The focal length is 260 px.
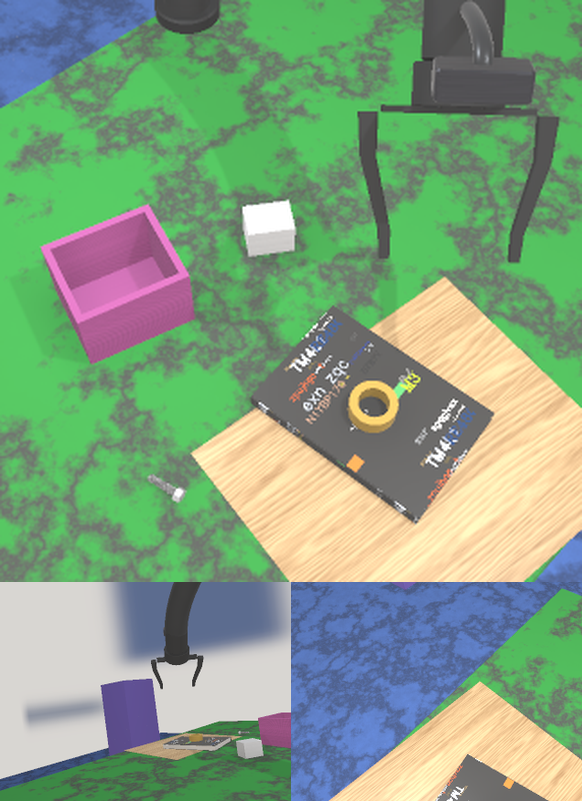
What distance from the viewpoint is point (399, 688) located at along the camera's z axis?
1764 millimetres

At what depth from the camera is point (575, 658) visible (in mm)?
514

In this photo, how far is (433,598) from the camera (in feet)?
7.57

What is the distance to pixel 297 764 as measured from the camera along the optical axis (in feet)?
4.97

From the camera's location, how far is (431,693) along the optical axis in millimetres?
1699

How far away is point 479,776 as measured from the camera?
1.236ft

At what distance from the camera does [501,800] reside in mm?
349

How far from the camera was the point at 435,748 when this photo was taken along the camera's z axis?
43.5 centimetres

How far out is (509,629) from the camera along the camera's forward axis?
196.8cm
